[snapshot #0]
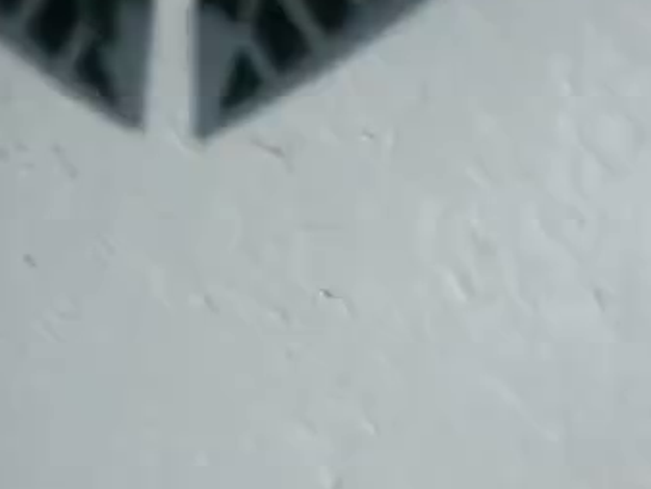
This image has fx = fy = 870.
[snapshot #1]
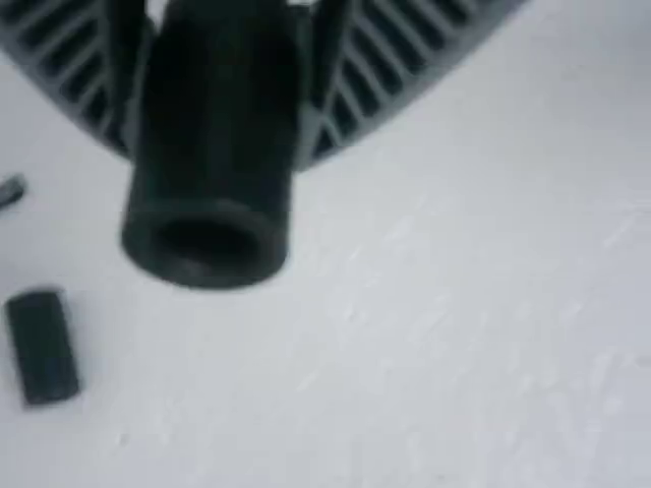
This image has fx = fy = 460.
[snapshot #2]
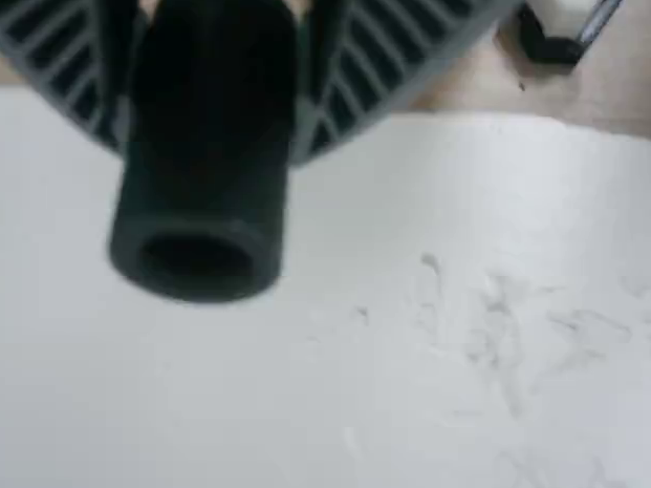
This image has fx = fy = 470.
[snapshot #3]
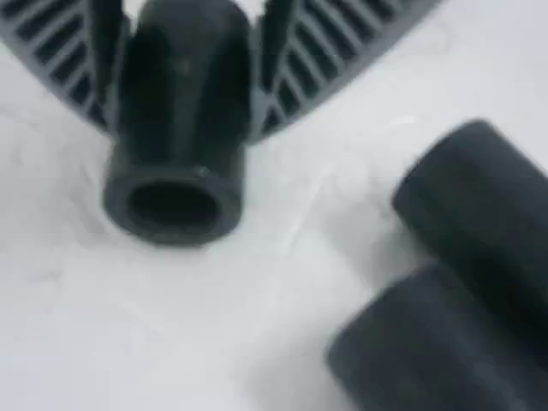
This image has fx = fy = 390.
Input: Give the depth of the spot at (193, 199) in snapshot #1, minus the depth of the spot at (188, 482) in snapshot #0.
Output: -254 mm.
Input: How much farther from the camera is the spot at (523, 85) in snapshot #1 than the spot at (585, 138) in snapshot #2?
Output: 100 mm.
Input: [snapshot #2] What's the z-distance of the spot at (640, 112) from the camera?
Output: 225 mm.
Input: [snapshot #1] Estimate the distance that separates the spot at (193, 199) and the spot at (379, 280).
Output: 269 mm.
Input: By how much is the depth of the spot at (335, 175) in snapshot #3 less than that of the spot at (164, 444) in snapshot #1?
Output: 166 mm.
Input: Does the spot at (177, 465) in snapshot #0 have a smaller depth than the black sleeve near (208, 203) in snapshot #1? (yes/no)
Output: No.
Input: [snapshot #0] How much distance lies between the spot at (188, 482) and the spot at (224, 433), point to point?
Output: 21 mm.
